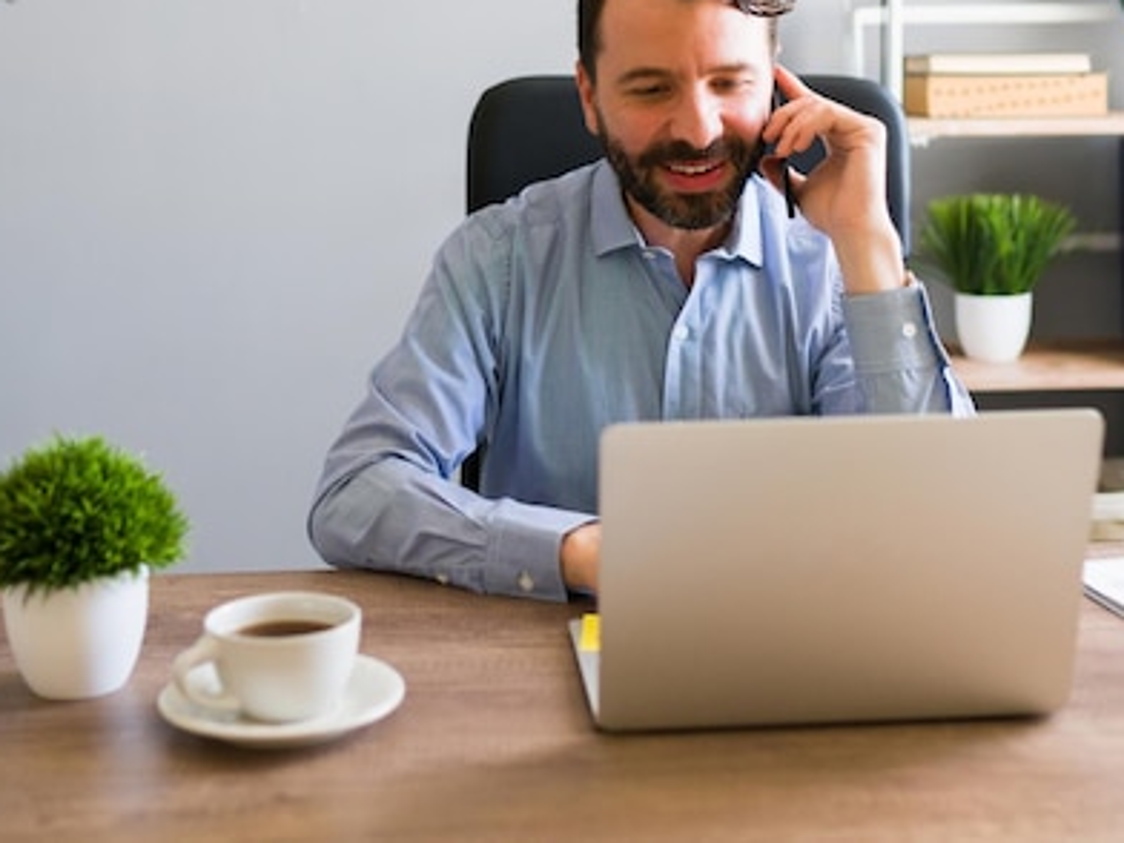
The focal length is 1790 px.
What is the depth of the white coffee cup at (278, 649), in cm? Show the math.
Endpoints: (175, 660), (357, 660)
Actual span ≈ 10.8 cm
Span in pixels = 357 - 175 = 182 px
Distance = focal length · actual span / span in pixels = 1790 · 10.8 / 182 = 106.2 cm
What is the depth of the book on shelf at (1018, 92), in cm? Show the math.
Endpoints: (904, 99), (1108, 94)
Actual span ≈ 28.5 cm
Span in pixels = √((1108 - 904)² + (99 - 94)²) = 204 px
Distance = focal length · actual span / span in pixels = 1790 · 28.5 / 204 = 250.1 cm
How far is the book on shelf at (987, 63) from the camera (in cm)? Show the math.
Endpoints: (904, 64), (1092, 63)
Actual span ≈ 26.6 cm
Span in pixels = √((1092 - 904)² + (64 - 63)²) = 188 px
Distance = focal length · actual span / span in pixels = 1790 · 26.6 / 188 = 253.3 cm
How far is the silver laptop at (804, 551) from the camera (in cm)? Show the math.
Endpoints: (573, 621), (1079, 604)
Actual span ≈ 29.4 cm
Span in pixels = √((1079 - 573)² + (621 - 604)²) = 506 px
Distance = focal length · actual span / span in pixels = 1790 · 29.4 / 506 = 104.0 cm
